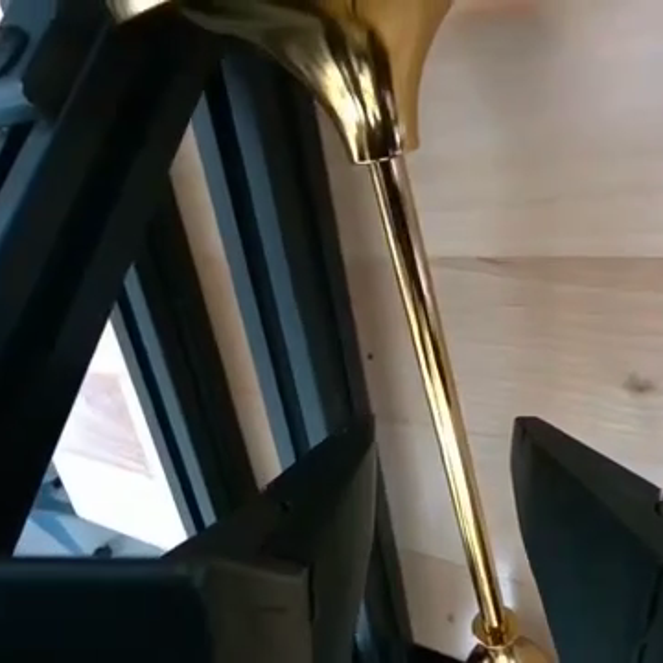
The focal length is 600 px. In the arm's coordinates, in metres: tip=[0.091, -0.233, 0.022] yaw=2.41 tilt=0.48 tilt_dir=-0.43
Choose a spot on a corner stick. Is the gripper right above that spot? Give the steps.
Corner stick: at (426, 332)
Where the gripper would land: (500, 355)
Gap right in the image ≈ -0.005 m
Gap up in the image ≈ 0.020 m
Image right, in the arm's axes = (cos(yaw), sin(yaw)) = (cos(2.41), sin(2.41)) = (-0.744, 0.668)
Image up, in the arm's axes = (-sin(yaw), cos(yaw)) = (-0.668, -0.744)
Move = gap right × image right + gap up × image up = -0.005 × (-0.744, 0.668) + 0.020 × (-0.668, -0.744) = (-0.010, -0.018) m
Target = tip + move = (0.091, -0.233) + (-0.010, -0.018) = (0.081, -0.251) m
Distance to move = √((-0.010)² + (-0.018)²) = 0.021 m
Lined up (within 0.02 m)? 0.021 ≥ 0.02, so no
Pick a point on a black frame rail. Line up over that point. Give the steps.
Black frame rail: at (69, 315)
Where the gripper would land: (500, 355)
Gap right in the image ≈ -0.048 m
Gap up in the image ≈ 0.029 m
Image right, in the arm's axes = (cos(yaw), sin(yaw)) = (cos(2.41), sin(2.41)) = (-0.744, 0.668)
Image up, in the arm's axes = (-sin(yaw), cos(yaw)) = (-0.668, -0.744)
Move = gap right × image right + gap up × image up = -0.048 × (-0.744, 0.668) + 0.029 × (-0.668, -0.744) = (0.016, -0.054) m
Target = tip + move = (0.091, -0.233) + (0.016, -0.054) = (0.107, -0.287) m
Distance to move = √(0.016² + (-0.054)²) = 0.056 m
Lined up before the move (within 0.02 m)? 0.056 ≥ 0.02, so no
